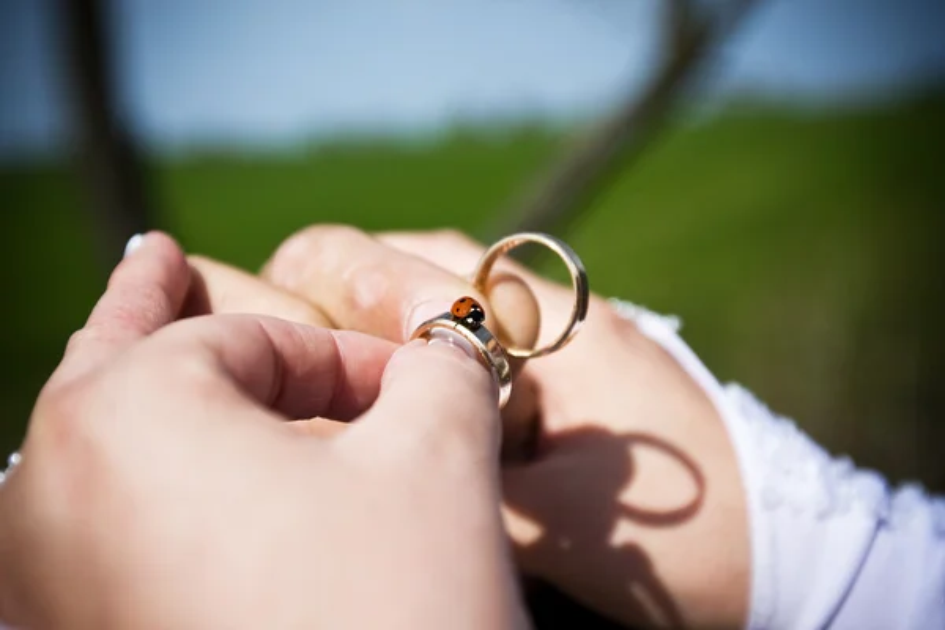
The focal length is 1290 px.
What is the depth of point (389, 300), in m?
0.262
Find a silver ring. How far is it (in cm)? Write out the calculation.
Pixel: (478, 342)
Edge pixels: (435, 317), (511, 377)
Apparent size = √((511 - 435)² + (377 - 317)²) = 97 px
Actual size ≈ 1.5 cm
Distance = focal length · actual size / apparent size = 1290 · 1.5 / 97 = 19.9 cm
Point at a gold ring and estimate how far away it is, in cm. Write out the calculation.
Pixel: (570, 268)
Edge pixels: (506, 237), (575, 333)
Apparent size = √((575 - 506)² + (333 - 237)²) = 118 px
Actual size ≈ 2.1 cm
Distance = focal length · actual size / apparent size = 1290 · 2.1 / 118 = 23.0 cm
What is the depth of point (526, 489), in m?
0.264
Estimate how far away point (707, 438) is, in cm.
27.8
